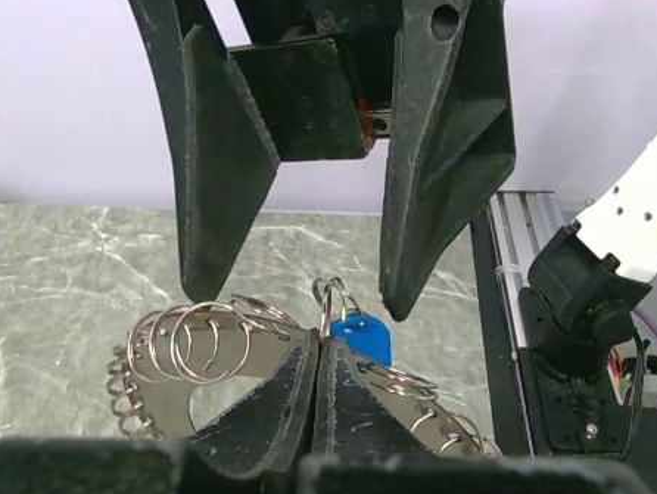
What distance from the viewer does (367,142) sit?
21.9 cm

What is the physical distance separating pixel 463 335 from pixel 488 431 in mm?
115

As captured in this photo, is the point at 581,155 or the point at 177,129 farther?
the point at 581,155

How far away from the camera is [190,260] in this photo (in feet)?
0.601

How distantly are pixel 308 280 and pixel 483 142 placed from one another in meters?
0.491

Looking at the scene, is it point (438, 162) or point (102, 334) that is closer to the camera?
point (438, 162)

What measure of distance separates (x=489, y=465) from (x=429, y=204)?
13.5 centimetres

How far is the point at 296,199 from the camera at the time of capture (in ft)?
2.655

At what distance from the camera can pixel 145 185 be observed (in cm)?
82.6

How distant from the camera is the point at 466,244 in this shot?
0.707 m

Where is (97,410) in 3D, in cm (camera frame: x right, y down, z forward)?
(-21.7, 15.4, 54.1)

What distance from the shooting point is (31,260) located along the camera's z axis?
0.713m

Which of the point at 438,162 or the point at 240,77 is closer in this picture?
the point at 438,162

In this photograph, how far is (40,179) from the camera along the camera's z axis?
2.742 feet

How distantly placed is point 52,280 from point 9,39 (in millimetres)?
294

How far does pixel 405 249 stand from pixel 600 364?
44.3 centimetres

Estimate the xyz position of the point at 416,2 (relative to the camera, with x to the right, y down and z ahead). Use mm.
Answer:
(22, -61, 146)

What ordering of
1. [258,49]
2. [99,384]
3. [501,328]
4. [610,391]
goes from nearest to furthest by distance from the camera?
[258,49] < [610,391] < [99,384] < [501,328]

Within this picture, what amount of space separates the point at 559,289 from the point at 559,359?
90 mm

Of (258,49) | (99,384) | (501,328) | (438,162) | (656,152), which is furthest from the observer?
(501,328)

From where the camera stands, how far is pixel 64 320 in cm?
63.2

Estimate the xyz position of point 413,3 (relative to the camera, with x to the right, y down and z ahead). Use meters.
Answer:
(0.021, -0.061, 0.147)

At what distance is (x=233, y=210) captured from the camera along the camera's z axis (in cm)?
20.1
